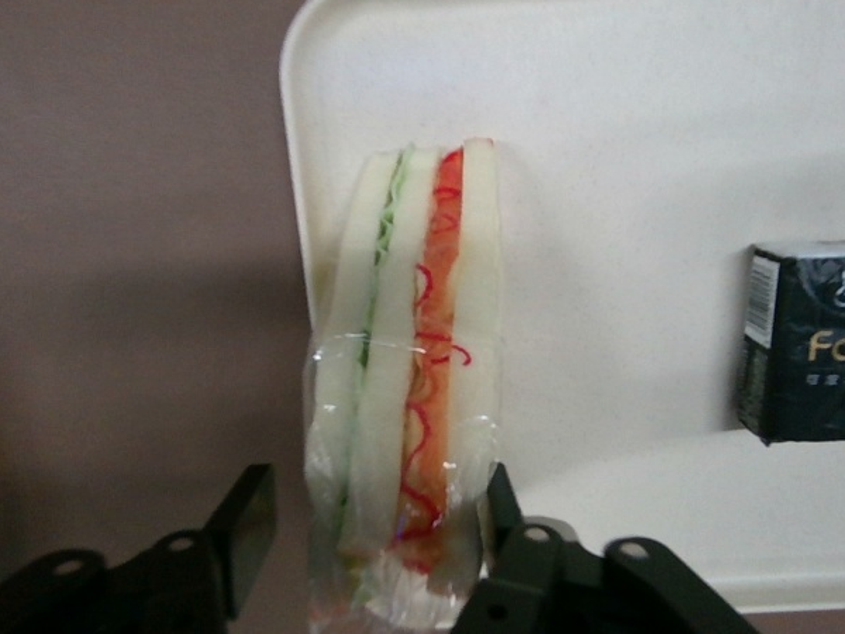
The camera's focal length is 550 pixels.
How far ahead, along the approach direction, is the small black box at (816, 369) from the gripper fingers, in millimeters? 34 millimeters forward.
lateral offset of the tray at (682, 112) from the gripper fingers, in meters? 0.099 meters right or so.
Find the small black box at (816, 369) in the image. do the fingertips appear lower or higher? In the image, the fingertips appear lower than the small black box at (816, 369).
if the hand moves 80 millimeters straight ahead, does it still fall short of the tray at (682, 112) No
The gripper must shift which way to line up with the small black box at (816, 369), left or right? The small black box at (816, 369)? right.
